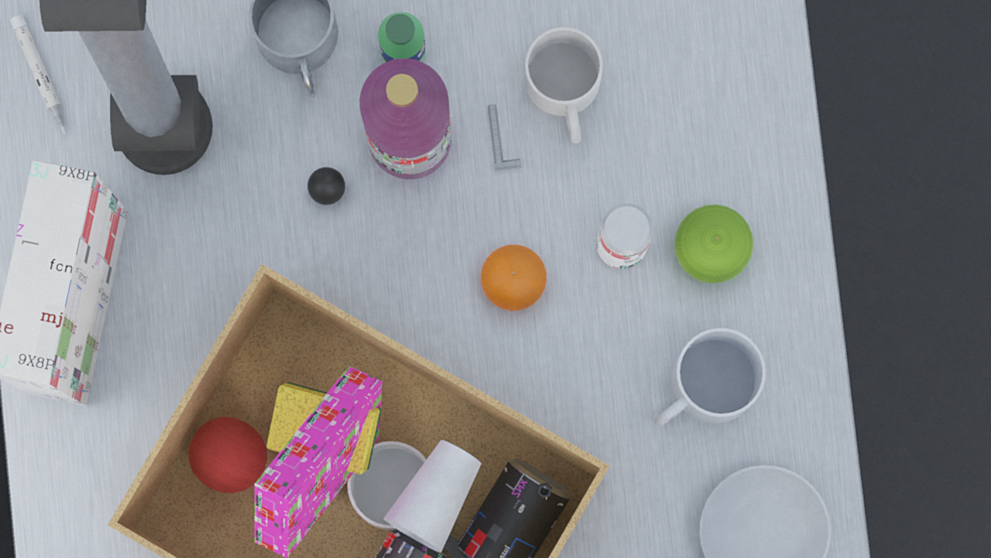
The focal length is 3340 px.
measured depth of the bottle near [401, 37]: 3.4 m.
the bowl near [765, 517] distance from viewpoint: 3.5 m.
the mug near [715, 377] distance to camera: 3.5 m.
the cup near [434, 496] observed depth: 3.3 m.
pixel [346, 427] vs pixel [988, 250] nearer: Pixel [346, 427].
